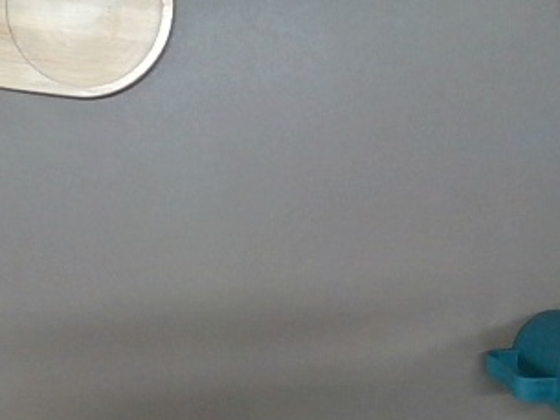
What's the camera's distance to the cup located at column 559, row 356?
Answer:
approx. 53.2 cm
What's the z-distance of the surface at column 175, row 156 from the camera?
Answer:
approx. 56.1 cm
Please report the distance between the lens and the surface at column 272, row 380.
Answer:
approx. 58.3 cm
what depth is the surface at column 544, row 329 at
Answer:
approx. 57.8 cm
